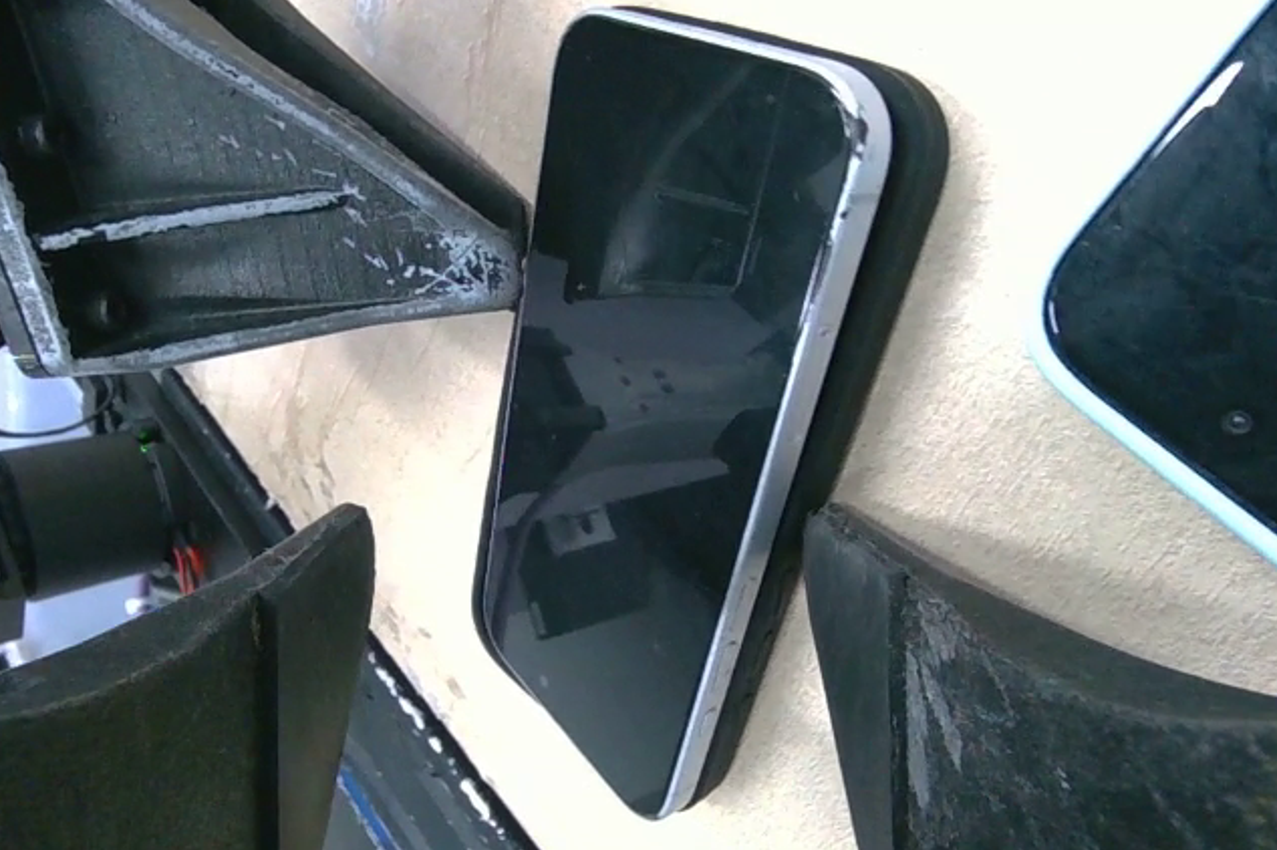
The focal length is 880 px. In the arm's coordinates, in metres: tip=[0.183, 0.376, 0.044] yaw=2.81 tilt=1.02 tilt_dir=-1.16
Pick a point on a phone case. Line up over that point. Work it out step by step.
Phone case: pixel (911, 156)
Where the gripper would land: (648, 505)
Error right in the image ≈ 0.041 m
Error up in the image ≈ 0.059 m
Image right, in the arm's axes = (cos(yaw), sin(yaw)) = (cos(2.81), sin(2.81)) = (-0.946, 0.326)
Image up, in the arm's axes = (-sin(yaw), cos(yaw)) = (-0.326, -0.946)
Move = error right × image right + error up × image up = 0.041 × (-0.946, 0.326) + 0.059 × (-0.326, -0.946) = (-0.058, -0.042) m
Goal = tip + move = (0.183, 0.376) + (-0.058, -0.042) = (0.125, 0.334) m
Length of the move = √((-0.058)² + (-0.042)²) = 0.072 m
Already lined up (within 0.02 m)? 0.072 ≥ 0.02, so no
